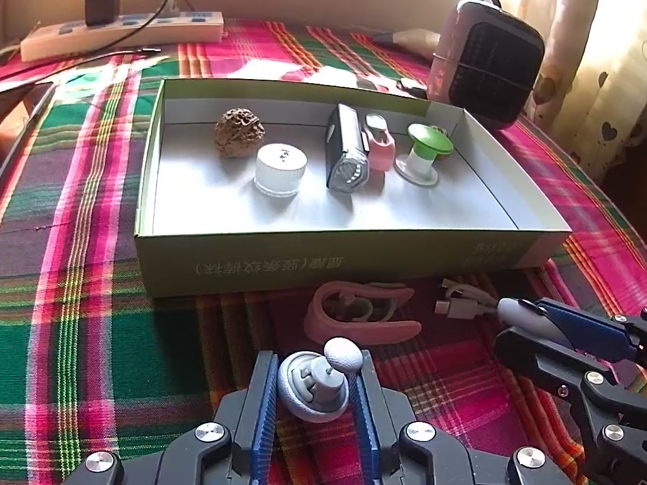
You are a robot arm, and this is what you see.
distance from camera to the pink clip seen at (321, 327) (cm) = 14
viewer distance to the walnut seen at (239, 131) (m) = 0.19
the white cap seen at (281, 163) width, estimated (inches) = 1
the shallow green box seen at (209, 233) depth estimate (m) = 0.12
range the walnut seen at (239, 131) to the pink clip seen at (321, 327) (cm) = 12
